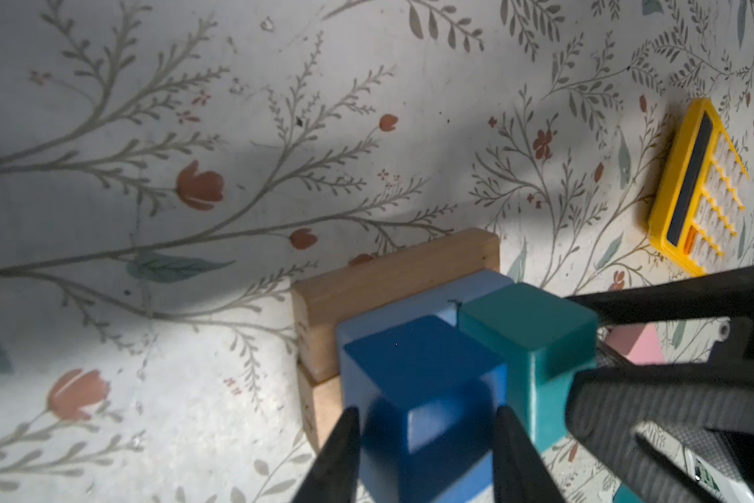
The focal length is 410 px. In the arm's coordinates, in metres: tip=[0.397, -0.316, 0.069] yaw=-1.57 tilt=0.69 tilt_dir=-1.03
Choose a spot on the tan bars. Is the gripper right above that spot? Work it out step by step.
Tan bars: at (397, 267)
Where the gripper would land: (422, 434)
Gap right in the image: about 0.019 m (as if seen from straight overhead; perspective puts the point's pixel left of the landing spot)
Gap up in the image: about 0.024 m
Image right, in the arm's axes = (cos(yaw), sin(yaw)) = (cos(-1.57), sin(-1.57)) = (0.001, -1.000)
Image up, in the arm's axes = (-sin(yaw), cos(yaw)) = (1.000, 0.001)
Move = gap right * image right + gap up * image up = 0.019 * (0.001, -1.000) + 0.024 * (1.000, 0.001) = (0.024, -0.019) m
New position = tip + move = (0.397, -0.316) + (0.024, -0.019) = (0.421, -0.335) m
Distance to move = sqrt(0.024^2 + (-0.019)^2) = 0.031 m
Lined up (within 0.02 m)? 0.031 >= 0.02, so no
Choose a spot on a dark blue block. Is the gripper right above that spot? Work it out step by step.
Dark blue block: at (423, 356)
Where the gripper would land: (422, 434)
Gap right in the image: about 0.004 m
Gap up in the image: about 0.015 m
Image right, in the arm's axes = (cos(yaw), sin(yaw)) = (cos(-1.57), sin(-1.57)) = (0.001, -1.000)
Image up, in the arm's axes = (-sin(yaw), cos(yaw)) = (1.000, 0.001)
Move = gap right * image right + gap up * image up = 0.004 * (0.001, -1.000) + 0.015 * (1.000, 0.001) = (0.015, -0.004) m
New position = tip + move = (0.397, -0.316) + (0.015, -0.004) = (0.412, -0.320) m
Distance to move = sqrt(0.015^2 + (-0.004)^2) = 0.016 m
Lined up (within 0.02 m)? 0.016 < 0.02, so yes
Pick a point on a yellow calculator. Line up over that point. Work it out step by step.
Yellow calculator: at (689, 192)
Where the gripper would land: (422, 434)
Gap right in the image: about 0.213 m
Gap up in the image: about 0.034 m
Image right, in the arm's axes = (cos(yaw), sin(yaw)) = (cos(-1.57), sin(-1.57)) = (0.001, -1.000)
Image up, in the arm's axes = (-sin(yaw), cos(yaw)) = (1.000, 0.001)
Move = gap right * image right + gap up * image up = 0.213 * (0.001, -1.000) + 0.034 * (1.000, 0.001) = (0.034, -0.213) m
New position = tip + move = (0.397, -0.316) + (0.034, -0.213) = (0.431, -0.529) m
Distance to move = sqrt(0.034^2 + (-0.213)^2) = 0.216 m
Lined up before moving (within 0.02 m)? 0.216 >= 0.02, so no
